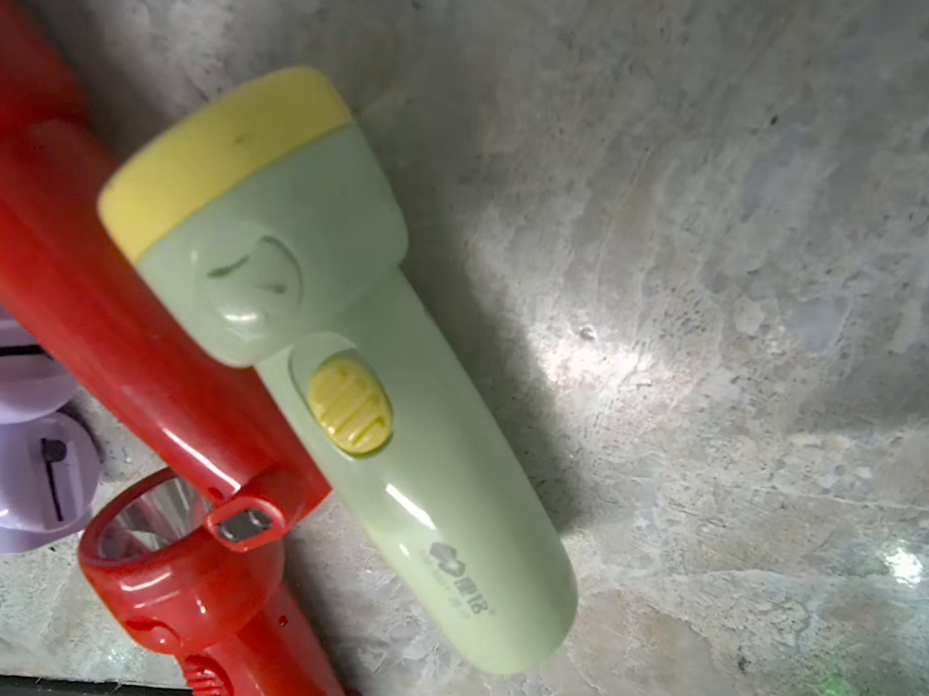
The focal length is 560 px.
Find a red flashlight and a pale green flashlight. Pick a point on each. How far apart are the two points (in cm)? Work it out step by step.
Red flashlight: pixel (75, 276), depth ≈ 10.7 cm
Pale green flashlight: pixel (350, 378), depth ≈ 9.8 cm
Gap across the image ≈ 5.8 cm
Depth gap = 10.7 - 9.8 = 0.9 cm
Distance = sqrt(gap across the image^2 + depth gap^2) = sqrt(5.8^2 + 0.9^2) = 5.9 cm
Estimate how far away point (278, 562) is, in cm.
15.7
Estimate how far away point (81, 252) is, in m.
0.106
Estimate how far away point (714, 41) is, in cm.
10.0
